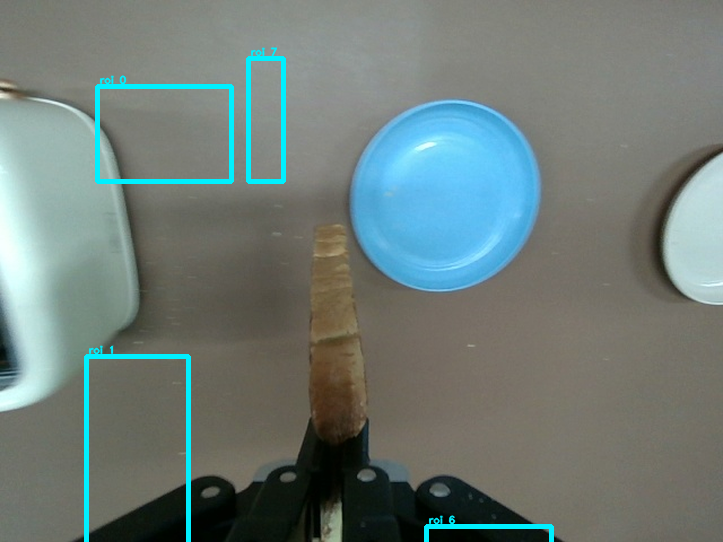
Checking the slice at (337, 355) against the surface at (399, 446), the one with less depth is the slice at (337, 355).
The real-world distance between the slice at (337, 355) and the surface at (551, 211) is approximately 43.4 cm.
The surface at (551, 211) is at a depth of 49.7 cm.
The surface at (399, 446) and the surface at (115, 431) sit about 35.1 cm from each other.
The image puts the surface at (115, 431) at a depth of 52.0 cm.
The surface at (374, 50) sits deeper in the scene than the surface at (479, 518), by 32.4 cm.
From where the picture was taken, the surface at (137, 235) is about 44.9 cm away.
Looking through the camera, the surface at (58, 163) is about 32.4 cm away.
